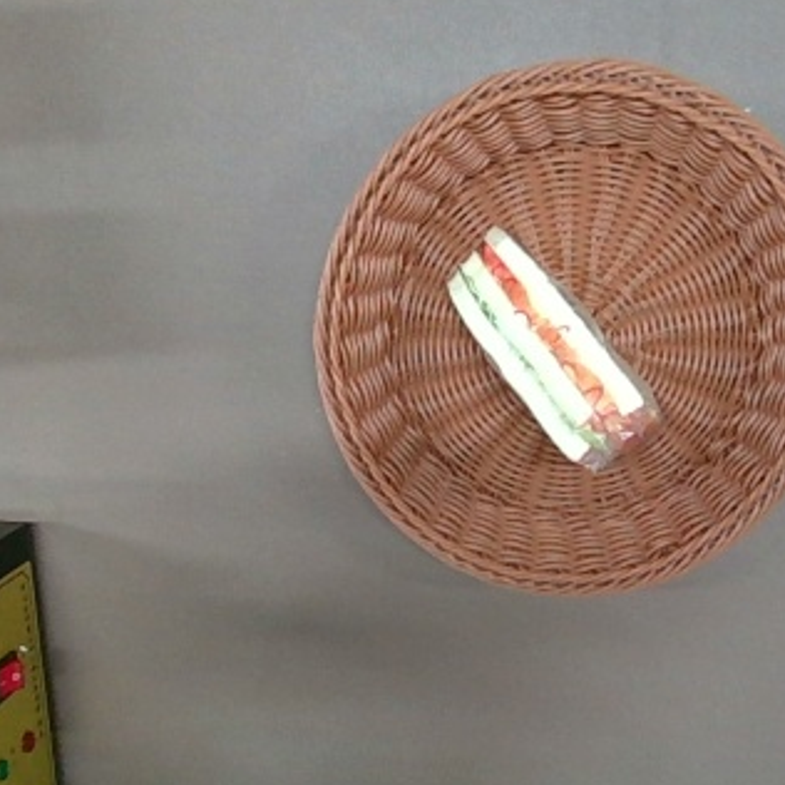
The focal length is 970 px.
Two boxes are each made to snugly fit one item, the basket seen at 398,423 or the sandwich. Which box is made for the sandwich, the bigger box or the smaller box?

The smaller box.

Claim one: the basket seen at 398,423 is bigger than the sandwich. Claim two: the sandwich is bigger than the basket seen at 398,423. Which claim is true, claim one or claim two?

Claim one.

